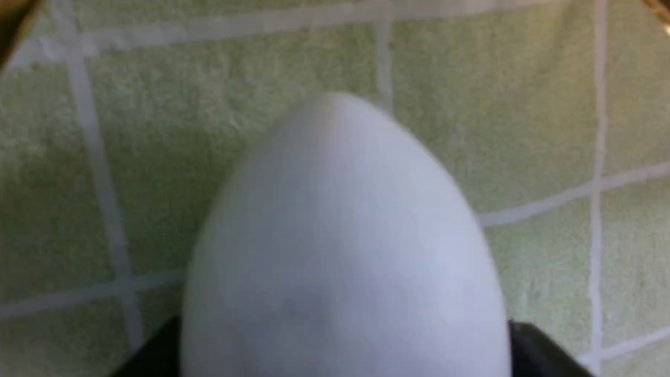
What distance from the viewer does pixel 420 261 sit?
86 millimetres

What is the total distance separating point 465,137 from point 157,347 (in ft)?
0.22

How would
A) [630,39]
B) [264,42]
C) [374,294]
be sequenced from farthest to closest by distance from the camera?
[630,39] → [264,42] → [374,294]

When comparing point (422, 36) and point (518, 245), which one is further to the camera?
point (518, 245)

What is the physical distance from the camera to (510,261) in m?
0.14

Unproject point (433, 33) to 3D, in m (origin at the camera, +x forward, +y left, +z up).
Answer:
(0.117, -0.017, 0.027)

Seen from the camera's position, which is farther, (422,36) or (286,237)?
(422,36)

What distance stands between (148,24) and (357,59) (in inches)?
1.35

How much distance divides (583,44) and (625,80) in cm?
1.4

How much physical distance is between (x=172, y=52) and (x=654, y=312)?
4.98 inches

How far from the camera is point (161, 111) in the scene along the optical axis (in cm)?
10.4

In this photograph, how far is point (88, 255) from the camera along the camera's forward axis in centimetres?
10.6

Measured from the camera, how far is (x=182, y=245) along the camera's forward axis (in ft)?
0.37

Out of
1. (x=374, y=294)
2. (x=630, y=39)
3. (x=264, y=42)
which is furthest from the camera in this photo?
(x=630, y=39)

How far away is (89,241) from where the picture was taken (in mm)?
106

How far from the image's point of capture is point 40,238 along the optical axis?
0.10m

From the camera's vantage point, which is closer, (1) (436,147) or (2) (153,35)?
(2) (153,35)

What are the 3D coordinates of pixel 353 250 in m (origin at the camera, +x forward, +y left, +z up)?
(0.085, -0.002, -0.008)

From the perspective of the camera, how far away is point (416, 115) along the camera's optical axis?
120mm

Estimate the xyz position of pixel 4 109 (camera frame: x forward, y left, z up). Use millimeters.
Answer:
(96, 47, 11)

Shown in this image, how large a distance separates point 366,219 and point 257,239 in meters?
0.01

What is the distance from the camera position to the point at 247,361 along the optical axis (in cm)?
8.3

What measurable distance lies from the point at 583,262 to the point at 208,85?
0.09m
